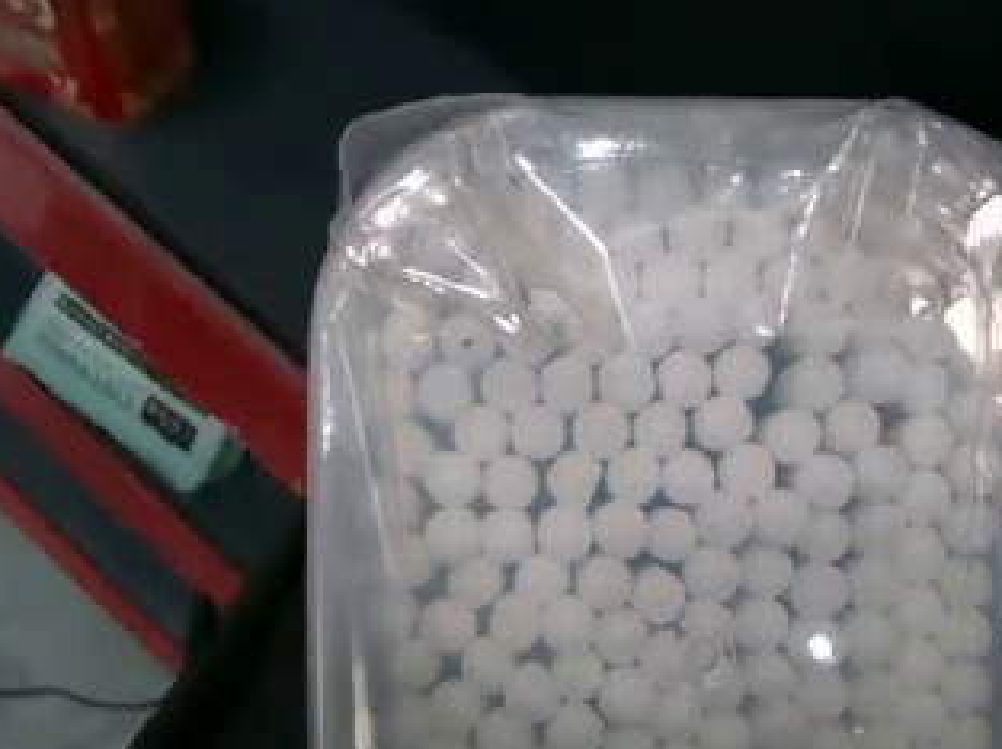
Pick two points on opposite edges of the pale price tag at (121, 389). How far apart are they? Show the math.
True span ≈ 18.4 cm
Opposite edges: (24, 311), (228, 476)
Span in pixels = √((228 - 24)² + (476 - 311)²) = 262 px
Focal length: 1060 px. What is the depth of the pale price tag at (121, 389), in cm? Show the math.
Depth = focal length · true span / span in pixels = 1060 · 18.4 / 262 = 74.4 cm
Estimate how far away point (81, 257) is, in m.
0.377
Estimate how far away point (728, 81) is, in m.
0.366
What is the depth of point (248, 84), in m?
0.375
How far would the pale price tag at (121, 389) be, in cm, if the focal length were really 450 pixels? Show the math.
Depth = focal length · true span / span in pixels = 450 · 18.4 / 262 = 31.6 cm
